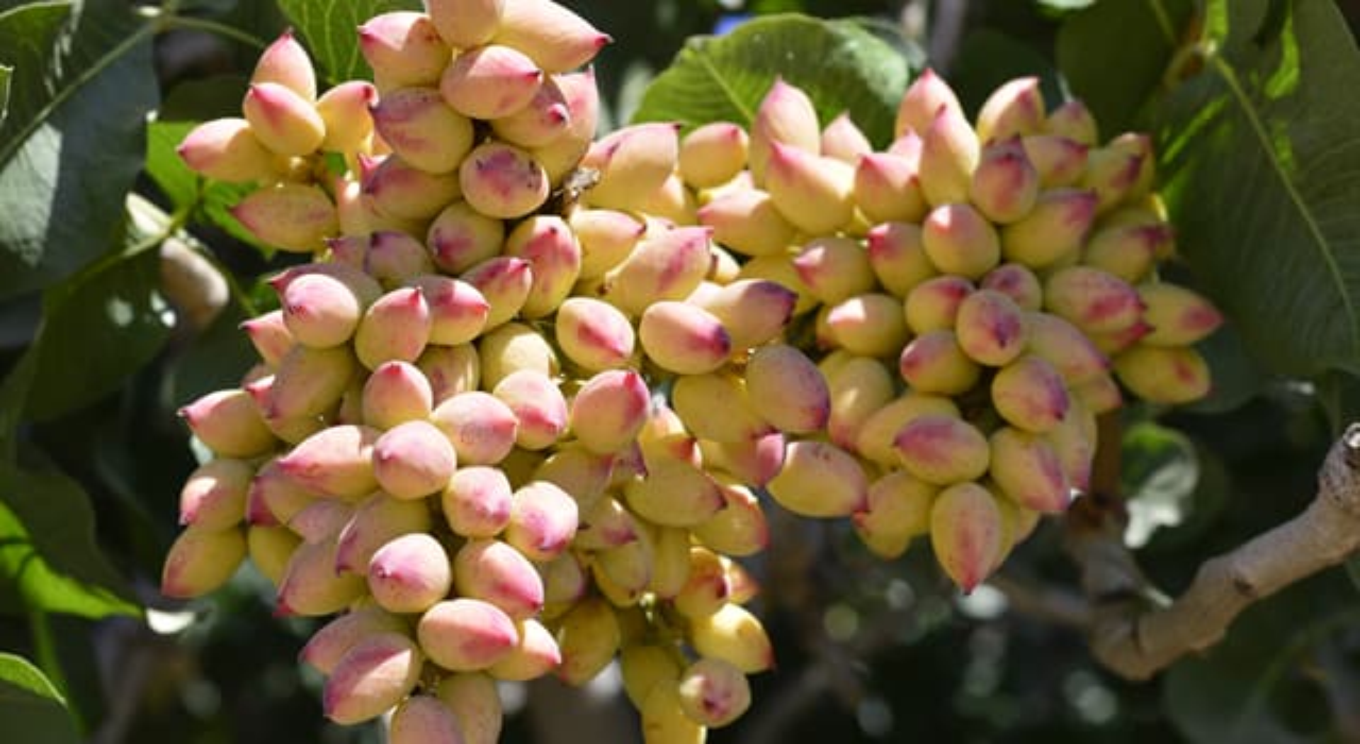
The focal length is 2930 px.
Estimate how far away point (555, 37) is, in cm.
53.4
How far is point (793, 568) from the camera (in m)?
0.855
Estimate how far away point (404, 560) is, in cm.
49.9
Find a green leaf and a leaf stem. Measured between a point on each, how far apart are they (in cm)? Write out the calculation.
Green leaf: pixel (791, 58), depth ≈ 64.8 cm
Leaf stem: pixel (209, 28), depth ≈ 63.4 cm
Gap across the image ≈ 12.7 cm
Depth gap = 64.8 - 63.4 = 1.4 cm
Straight-line distance = sqrt(gap across the image^2 + depth gap^2) = sqrt(12.7^2 + 1.4^2) = 12.8 cm
